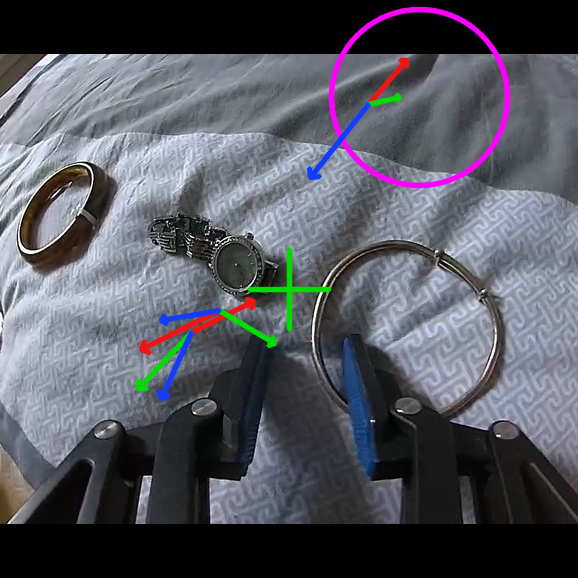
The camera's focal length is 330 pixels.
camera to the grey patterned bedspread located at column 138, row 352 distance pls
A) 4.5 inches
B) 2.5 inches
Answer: A) 4.5 inches
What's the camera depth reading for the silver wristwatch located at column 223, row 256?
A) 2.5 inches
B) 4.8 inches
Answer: B) 4.8 inches
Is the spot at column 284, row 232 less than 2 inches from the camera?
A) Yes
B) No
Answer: B) No
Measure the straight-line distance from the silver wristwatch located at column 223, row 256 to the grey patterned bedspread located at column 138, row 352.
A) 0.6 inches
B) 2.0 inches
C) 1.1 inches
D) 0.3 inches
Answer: B) 2.0 inches
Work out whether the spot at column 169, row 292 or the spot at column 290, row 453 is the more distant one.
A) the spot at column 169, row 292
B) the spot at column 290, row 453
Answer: A) the spot at column 169, row 292
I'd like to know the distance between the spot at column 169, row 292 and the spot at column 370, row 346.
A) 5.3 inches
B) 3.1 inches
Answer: B) 3.1 inches
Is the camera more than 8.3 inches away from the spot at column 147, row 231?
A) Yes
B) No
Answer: B) No
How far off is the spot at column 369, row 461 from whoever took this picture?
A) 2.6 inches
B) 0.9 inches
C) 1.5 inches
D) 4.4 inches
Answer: A) 2.6 inches
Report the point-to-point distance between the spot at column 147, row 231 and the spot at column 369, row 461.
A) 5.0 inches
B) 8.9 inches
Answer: A) 5.0 inches
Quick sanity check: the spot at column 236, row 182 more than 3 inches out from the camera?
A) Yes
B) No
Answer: A) Yes
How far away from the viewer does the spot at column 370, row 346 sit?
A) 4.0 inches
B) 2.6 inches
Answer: A) 4.0 inches
